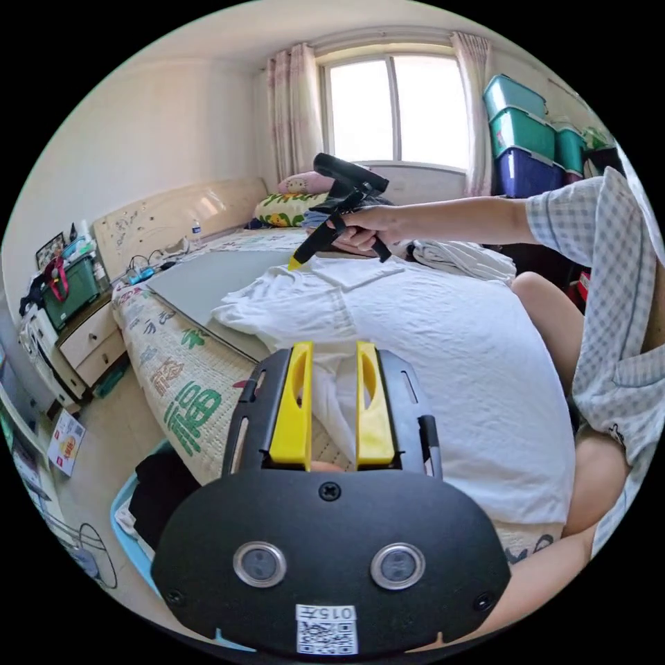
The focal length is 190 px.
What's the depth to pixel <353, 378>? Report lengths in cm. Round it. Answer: 23
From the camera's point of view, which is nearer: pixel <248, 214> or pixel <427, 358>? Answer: pixel <427, 358>
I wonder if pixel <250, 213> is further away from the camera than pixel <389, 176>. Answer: yes
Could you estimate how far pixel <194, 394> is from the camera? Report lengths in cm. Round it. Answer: 23
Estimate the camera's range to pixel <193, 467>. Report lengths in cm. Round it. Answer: 17
